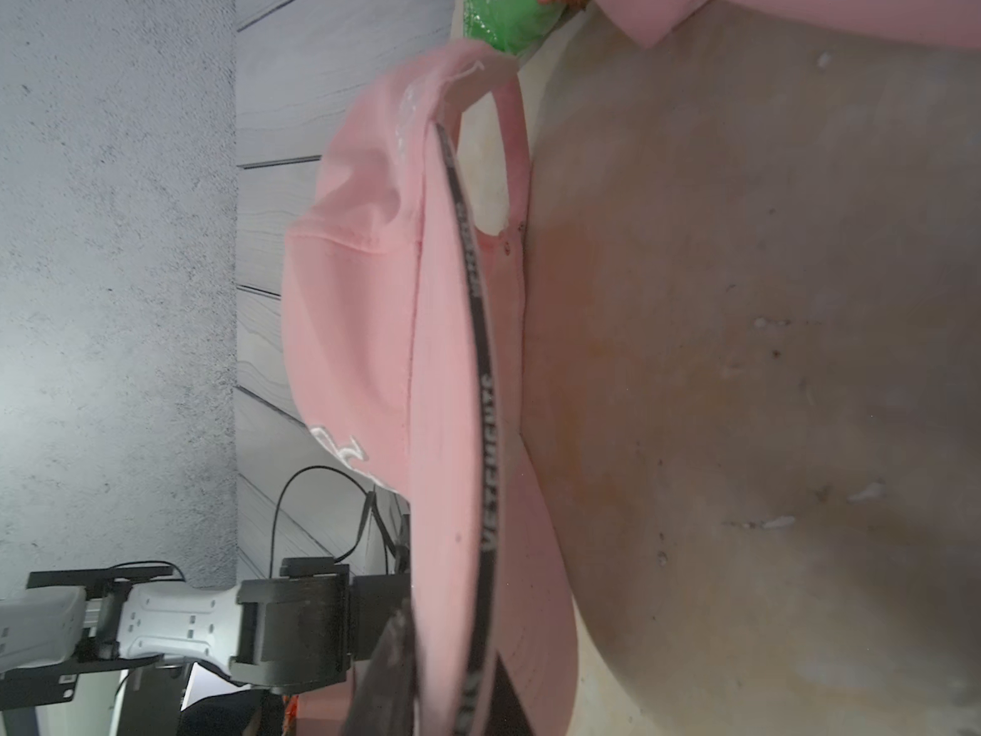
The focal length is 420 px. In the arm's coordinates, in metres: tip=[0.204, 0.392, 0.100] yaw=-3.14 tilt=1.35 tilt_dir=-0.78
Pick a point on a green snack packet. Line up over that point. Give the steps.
Green snack packet: at (505, 17)
Going straight down, the gripper lands at: (728, 607)
Error right in the image ~ -0.033 m
Error up in the image ~ 0.246 m
Image right, in the arm's axes = (cos(yaw), sin(yaw)) = (cos(-3.14), sin(-3.14)) = (-1.000, -0.002)
Image up, in the arm's axes = (-sin(yaw), cos(yaw)) = (0.002, -1.000)
Move = error right * image right + error up * image up = -0.033 * (-1.000, -0.002) + 0.246 * (0.002, -1.000) = (0.033, -0.246) m
New position = tip + move = (0.204, 0.392) + (0.033, -0.246) = (0.237, 0.146) m
Length of the move = sqrt(0.033**2 + (-0.246)**2) = 0.248 m
Lined up already (within 0.02 m)? 0.248 >= 0.02, so no
